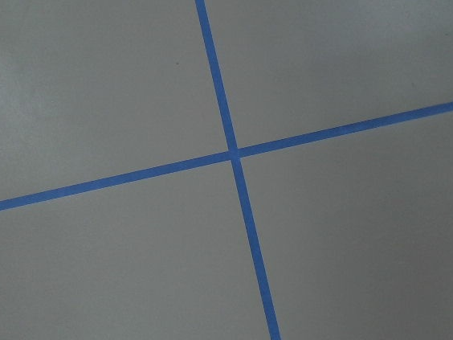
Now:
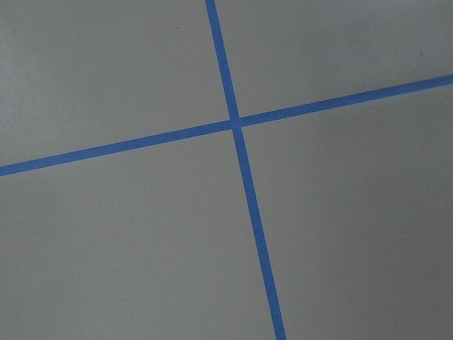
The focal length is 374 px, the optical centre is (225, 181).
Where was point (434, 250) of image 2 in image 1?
[429, 276]
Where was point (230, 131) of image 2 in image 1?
[229, 162]
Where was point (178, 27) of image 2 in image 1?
[178, 63]
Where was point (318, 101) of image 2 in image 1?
[313, 132]
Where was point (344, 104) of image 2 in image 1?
[338, 134]
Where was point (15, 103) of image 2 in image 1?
[22, 137]
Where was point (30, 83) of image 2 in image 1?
[37, 118]
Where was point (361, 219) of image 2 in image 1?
[358, 246]
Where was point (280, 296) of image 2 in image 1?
[280, 323]
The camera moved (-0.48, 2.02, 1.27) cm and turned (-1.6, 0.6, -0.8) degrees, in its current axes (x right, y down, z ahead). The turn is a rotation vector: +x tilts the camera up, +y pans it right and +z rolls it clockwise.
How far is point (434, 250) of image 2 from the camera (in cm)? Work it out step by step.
In image 1: (429, 276)
Lens distortion: small
Without the rotation = (429, 276) rotated by (1.6, -0.6, 0.8) degrees = (421, 267)
Disparity in y = 267 - 250 = 17 px
Pixels from centre = 267 - 181 = 86 px
Depth = (focal length * move down - pixels from centre * move ahead) / disparity = (374 * 2.02 - 86 * 1.27) / 17 = (755.48 - 109.22) / 17 = 646.26 / 17 = 38.0 cm
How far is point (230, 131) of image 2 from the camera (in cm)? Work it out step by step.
In image 1: (229, 162)
Lens distortion: small
Without the rotation = (229, 162) rotated by (1.6, -0.6, 0.8) degrees = (225, 152)
Disparity in y = 152 - 131 = 21 px
Pixels from centre = 152 - 181 = -29 px
Depth = (focal length * move down - pixels from centre * move ahead) / disparity = (374 * 2.02 - (-29) * 1.27) / 21 = (755.48 - (-36.83)) / 21 = 792.31 / 21 = 37.7 cm
